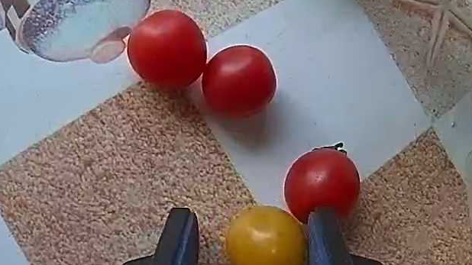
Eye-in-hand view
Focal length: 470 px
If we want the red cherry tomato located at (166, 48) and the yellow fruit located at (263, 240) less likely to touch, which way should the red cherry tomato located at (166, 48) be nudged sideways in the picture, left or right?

left

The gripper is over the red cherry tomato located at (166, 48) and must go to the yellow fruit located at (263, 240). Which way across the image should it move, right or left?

right

